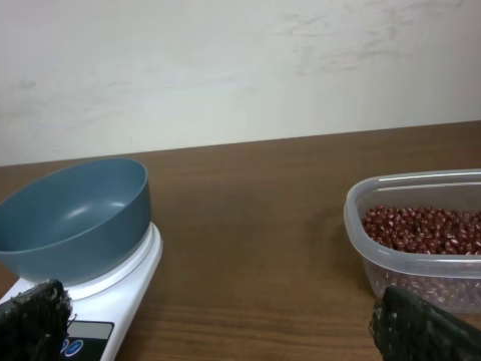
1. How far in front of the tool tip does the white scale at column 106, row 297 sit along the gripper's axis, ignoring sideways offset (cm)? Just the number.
16.3
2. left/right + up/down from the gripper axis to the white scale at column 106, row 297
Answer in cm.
11.5 to the left, then 16.0 down
